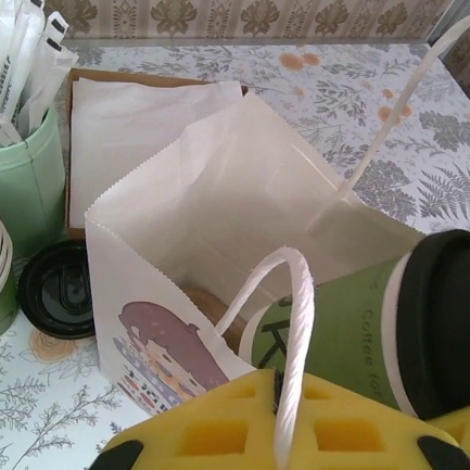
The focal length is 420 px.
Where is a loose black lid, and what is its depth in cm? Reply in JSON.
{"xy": [56, 291], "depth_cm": 38.6}
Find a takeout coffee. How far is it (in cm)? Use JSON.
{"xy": [355, 324], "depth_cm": 14.7}
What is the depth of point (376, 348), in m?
0.14
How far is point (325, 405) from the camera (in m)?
0.07
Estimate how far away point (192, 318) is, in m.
0.17
